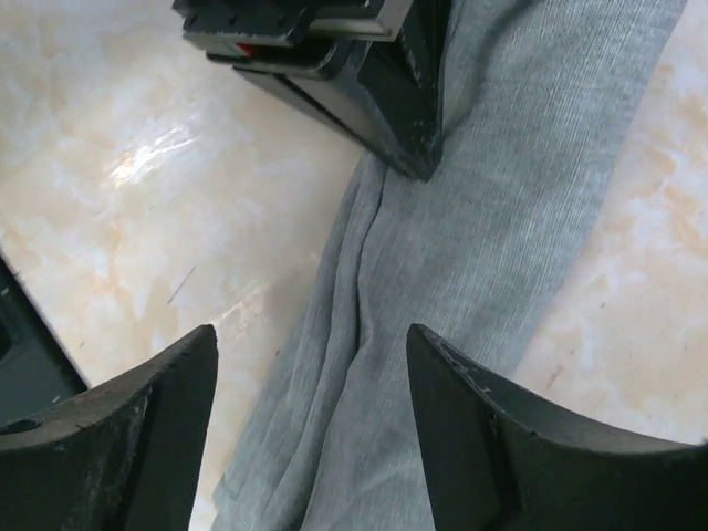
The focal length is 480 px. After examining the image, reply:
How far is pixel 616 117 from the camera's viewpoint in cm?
15.5

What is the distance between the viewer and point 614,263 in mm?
197

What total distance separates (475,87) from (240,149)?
0.307 feet

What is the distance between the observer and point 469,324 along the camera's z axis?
0.179 meters

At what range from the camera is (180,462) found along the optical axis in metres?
0.106

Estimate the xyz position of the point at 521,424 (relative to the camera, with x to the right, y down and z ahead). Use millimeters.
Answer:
(27, 25, 77)

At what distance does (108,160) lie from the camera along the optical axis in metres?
0.195

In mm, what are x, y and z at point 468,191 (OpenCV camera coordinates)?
(41, -26, 175)

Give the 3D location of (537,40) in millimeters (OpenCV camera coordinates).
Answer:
(59, -73, 158)

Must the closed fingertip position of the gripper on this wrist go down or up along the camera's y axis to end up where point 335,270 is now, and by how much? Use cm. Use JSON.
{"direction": "up", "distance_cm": 2.0}

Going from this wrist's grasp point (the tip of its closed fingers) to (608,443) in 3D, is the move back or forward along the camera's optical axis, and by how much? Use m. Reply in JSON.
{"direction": "back", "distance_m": 0.081}

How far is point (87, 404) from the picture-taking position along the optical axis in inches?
3.24

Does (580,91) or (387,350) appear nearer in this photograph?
(580,91)

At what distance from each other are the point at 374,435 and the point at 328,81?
5.12 inches

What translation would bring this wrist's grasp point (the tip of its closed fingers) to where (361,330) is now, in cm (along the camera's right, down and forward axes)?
(1.6, 0.4, 3.9)

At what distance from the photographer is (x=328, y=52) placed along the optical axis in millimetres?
109

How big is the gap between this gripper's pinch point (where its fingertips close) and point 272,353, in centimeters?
5.6

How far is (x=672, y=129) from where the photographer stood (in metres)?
0.195

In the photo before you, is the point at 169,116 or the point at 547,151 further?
the point at 169,116

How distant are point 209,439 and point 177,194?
0.345 feet

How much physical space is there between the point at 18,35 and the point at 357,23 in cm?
17.8

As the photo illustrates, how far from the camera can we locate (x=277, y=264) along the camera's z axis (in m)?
0.197

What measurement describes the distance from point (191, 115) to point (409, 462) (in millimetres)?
164

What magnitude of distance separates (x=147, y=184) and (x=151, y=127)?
0.92 inches

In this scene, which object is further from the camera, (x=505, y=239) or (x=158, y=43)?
(x=158, y=43)
